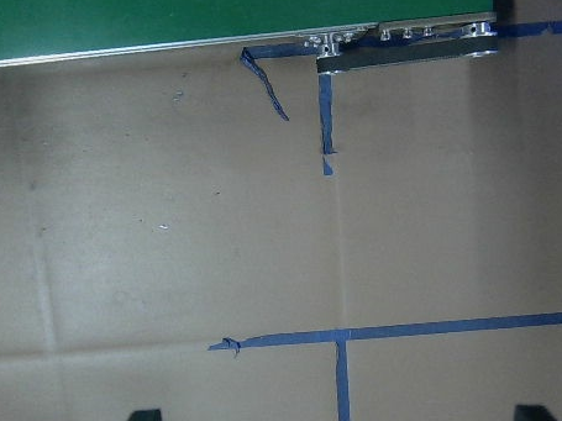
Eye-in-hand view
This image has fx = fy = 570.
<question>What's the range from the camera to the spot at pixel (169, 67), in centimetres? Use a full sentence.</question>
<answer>The estimated depth of the spot at pixel (169, 67) from the camera is 46.0 cm.</answer>
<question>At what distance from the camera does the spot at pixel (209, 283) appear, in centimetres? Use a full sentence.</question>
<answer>Looking through the camera, the spot at pixel (209, 283) is about 48.8 cm away.</answer>
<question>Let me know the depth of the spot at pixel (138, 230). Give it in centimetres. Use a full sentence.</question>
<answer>Looking through the camera, the spot at pixel (138, 230) is about 48.2 cm away.</answer>
